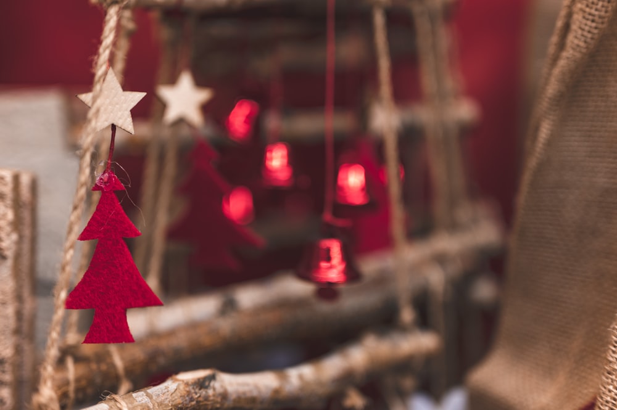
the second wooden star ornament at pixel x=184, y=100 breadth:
1.1in
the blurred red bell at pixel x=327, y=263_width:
1.1in
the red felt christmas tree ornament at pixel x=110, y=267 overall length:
3.6in
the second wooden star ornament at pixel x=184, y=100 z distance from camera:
16.6in
